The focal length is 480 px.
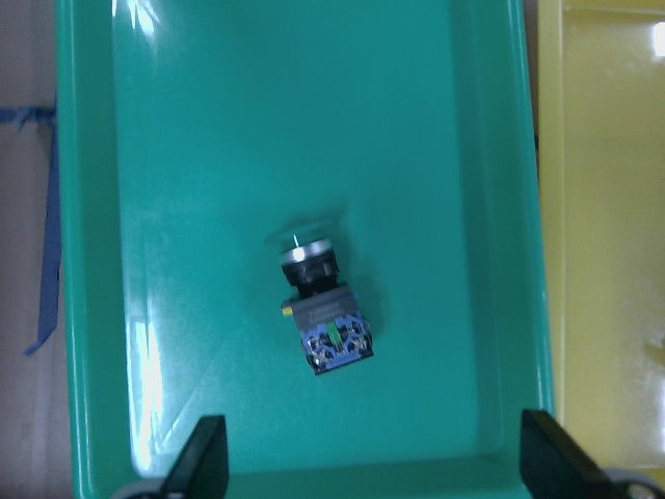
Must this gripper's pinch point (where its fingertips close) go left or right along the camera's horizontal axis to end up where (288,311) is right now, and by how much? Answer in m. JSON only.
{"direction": "left", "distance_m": 0.036}

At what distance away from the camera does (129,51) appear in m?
0.275

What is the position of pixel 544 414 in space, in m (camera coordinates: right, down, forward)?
(0.061, 0.047, 0.139)

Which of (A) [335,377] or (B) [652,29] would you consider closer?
(A) [335,377]

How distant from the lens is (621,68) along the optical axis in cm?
29.6

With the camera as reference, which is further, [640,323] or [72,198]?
[640,323]

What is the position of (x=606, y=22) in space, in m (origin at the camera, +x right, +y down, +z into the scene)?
(0.168, -0.140, 0.296)

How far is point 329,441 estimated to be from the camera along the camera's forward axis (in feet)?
0.900

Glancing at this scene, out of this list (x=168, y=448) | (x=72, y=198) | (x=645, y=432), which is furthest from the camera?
(x=645, y=432)

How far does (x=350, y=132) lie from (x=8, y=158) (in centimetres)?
19.3

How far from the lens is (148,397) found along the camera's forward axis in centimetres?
26.9

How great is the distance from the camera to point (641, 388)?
291 mm

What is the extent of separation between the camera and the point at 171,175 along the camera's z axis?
27.4 centimetres

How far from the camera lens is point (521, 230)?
0.854 feet

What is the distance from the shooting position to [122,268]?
0.269 m

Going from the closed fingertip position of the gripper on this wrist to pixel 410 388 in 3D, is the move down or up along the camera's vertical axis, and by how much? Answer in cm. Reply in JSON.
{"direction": "down", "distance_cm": 2.2}

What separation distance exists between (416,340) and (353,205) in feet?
0.282

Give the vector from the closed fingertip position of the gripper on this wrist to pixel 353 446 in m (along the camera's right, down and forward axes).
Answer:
(-0.001, 0.054, 0.115)

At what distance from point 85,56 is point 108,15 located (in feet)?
0.110

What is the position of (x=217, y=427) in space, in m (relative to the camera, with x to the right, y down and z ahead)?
(-0.033, 0.050, 0.137)

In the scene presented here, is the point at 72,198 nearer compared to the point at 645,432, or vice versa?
the point at 72,198

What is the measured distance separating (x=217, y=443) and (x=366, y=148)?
192 millimetres

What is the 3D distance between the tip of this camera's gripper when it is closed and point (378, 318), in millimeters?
120

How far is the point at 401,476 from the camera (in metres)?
0.265

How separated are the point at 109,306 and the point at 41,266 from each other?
0.156 feet

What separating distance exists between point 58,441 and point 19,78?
0.205 meters

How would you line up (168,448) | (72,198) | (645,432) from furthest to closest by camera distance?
(645,432)
(168,448)
(72,198)
